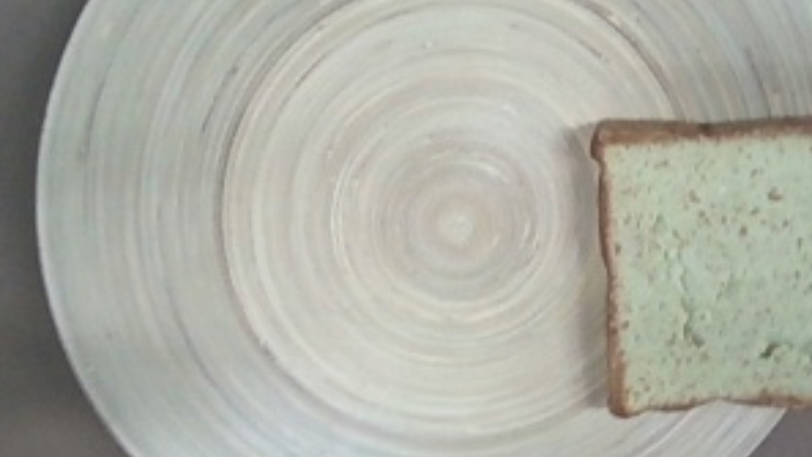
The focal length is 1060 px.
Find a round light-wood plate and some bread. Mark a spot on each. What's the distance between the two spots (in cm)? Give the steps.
Round light-wood plate: at (313, 214), depth ≈ 40.3 cm
Bread: at (791, 264), depth ≈ 39.5 cm
Gap in the image plane ≈ 18.1 cm
Depth gap = 40.3 - 39.5 = 0.8 cm
Straight-line distance = sqrt(gap in the image plane^2 + depth gap^2) = sqrt(18.1^2 + 0.8^2) = 18.1 cm
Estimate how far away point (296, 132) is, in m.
0.388
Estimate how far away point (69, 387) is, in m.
0.425
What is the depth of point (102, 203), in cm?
36.7
